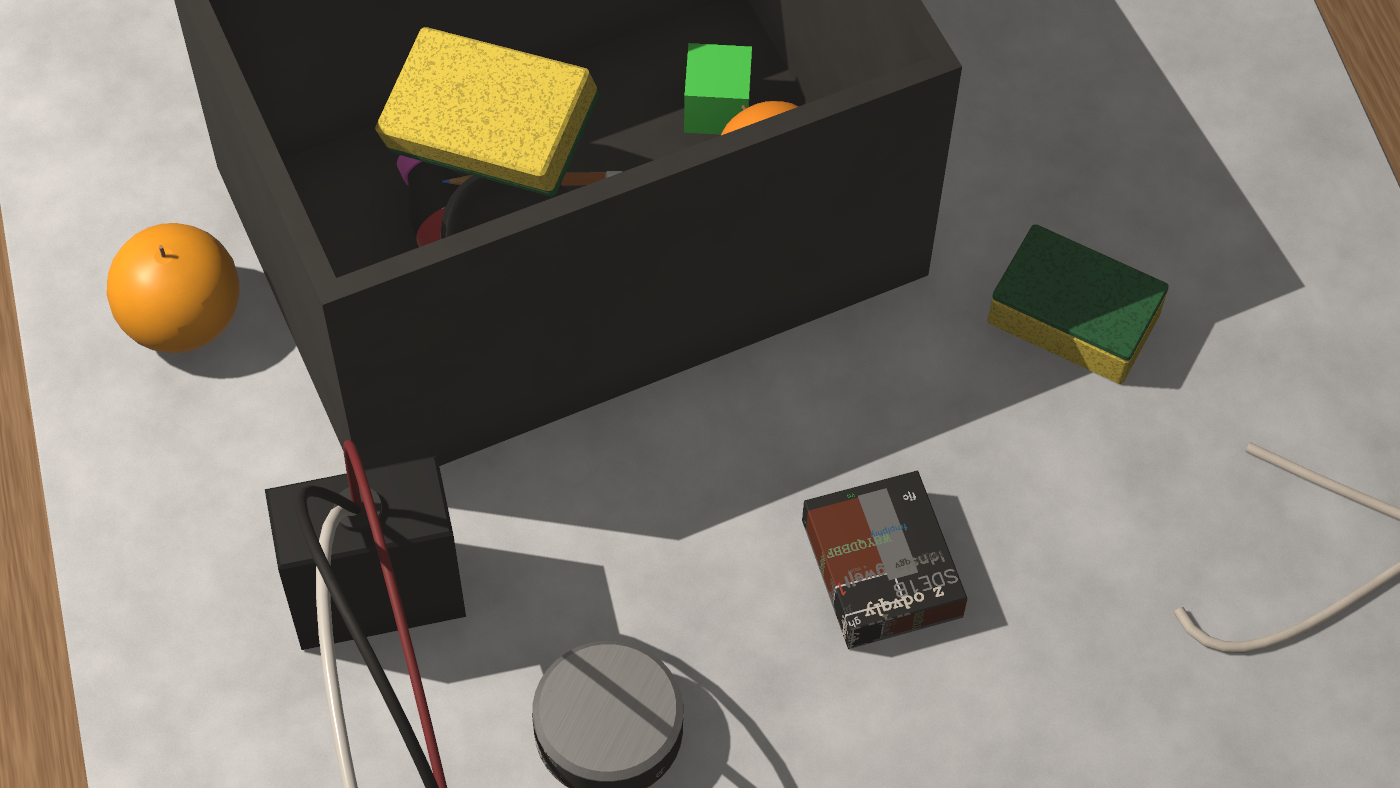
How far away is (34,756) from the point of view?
8.215 feet

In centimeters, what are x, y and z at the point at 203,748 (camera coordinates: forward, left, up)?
(152.2, 28.3, -20.2)

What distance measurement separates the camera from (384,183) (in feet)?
5.607

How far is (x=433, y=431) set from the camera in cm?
157.4

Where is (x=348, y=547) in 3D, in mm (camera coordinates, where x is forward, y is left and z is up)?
(1462, 192, -84)

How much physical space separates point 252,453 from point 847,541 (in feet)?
1.195

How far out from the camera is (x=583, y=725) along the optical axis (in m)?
1.494

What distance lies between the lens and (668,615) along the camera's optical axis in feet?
5.137

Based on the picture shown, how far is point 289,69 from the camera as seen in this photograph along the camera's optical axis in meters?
1.645

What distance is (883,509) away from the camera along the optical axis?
157.0cm

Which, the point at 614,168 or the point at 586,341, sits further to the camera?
the point at 614,168

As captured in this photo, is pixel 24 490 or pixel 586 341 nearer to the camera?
pixel 586 341

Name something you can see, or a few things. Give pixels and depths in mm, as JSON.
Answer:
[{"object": "can", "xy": [608, 717], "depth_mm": 1496}, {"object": "sponge", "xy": [488, 111], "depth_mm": 1578}]

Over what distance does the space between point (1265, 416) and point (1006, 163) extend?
23.7cm

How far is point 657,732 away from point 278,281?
36.2 centimetres

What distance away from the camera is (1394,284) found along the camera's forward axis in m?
1.684

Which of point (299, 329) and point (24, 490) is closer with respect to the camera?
point (299, 329)

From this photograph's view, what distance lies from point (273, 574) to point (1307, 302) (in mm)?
661
